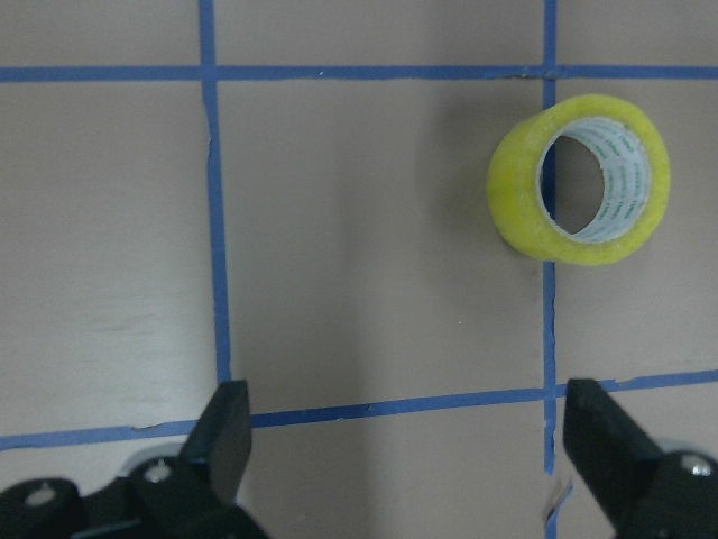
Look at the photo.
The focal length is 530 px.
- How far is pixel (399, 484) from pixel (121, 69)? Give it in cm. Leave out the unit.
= 34.9
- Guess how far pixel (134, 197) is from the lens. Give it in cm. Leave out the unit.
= 35.1
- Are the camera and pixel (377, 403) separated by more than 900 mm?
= No
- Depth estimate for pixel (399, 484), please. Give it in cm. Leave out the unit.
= 39.0
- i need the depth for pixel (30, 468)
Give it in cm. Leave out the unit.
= 35.2
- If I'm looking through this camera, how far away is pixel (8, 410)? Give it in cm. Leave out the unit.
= 34.8
